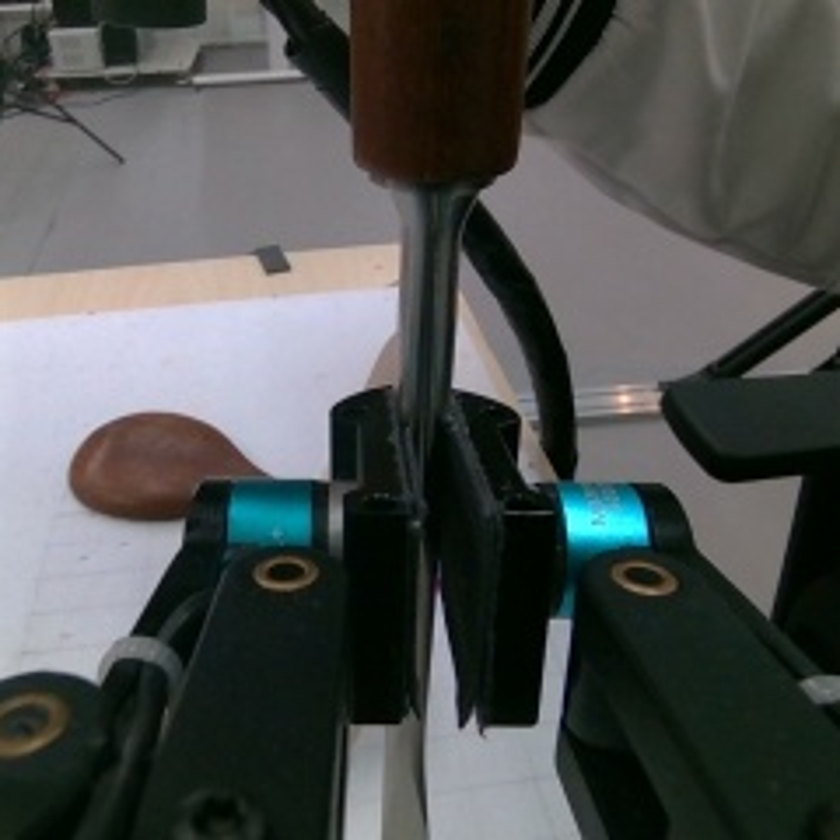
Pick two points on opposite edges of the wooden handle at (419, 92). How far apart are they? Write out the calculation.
Physical span ~ 1.9 cm
Opposite edges: (351, 92), (523, 92)
Span in pixels = 523 - 351 = 172 px
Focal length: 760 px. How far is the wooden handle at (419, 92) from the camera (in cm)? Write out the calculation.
Distance from the camera = focal length * physical span / span in pixels = 760 * 1.9 / 172 = 8.4 cm
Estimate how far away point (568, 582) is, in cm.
8.1
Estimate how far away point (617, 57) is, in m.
0.26
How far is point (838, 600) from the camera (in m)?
0.46
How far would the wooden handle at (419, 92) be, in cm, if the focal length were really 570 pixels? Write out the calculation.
Distance from the camera = focal length * physical span / span in pixels = 570 * 1.9 / 172 = 6.3 cm
